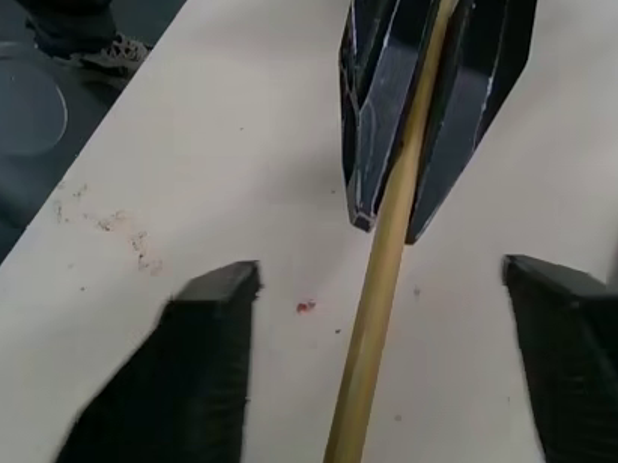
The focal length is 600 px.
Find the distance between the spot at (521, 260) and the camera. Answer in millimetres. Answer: 102 mm
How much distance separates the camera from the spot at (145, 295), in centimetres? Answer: 17.9 cm
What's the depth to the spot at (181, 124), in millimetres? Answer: 204 mm
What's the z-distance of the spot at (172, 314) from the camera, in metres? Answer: 0.080 m
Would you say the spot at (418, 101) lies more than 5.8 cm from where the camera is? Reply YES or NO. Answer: YES
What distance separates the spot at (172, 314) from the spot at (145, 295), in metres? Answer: 0.103 m
